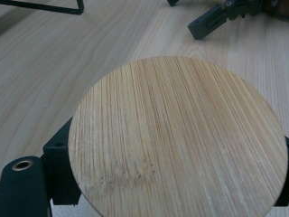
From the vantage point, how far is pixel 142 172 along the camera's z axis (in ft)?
0.203

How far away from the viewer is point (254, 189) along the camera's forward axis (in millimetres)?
58

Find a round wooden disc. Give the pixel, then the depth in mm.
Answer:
(177,137), 68 mm

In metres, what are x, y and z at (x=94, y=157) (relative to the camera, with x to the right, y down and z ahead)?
(-0.017, 0.016, 0.065)

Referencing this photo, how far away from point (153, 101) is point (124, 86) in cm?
1.5

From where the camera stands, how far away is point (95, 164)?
0.064 metres

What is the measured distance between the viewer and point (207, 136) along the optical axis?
69 mm

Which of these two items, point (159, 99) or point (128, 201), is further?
point (159, 99)

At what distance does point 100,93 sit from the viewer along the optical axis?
3.18 inches

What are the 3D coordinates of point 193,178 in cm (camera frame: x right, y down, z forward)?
(1.5, 2.2, 6.0)

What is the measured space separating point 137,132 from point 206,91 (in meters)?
0.034

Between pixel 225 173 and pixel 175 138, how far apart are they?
1.9 centimetres

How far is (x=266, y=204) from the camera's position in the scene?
0.056m

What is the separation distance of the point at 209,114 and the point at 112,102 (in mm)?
38

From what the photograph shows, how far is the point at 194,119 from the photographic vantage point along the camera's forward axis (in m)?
0.073

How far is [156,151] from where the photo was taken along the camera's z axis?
66 millimetres
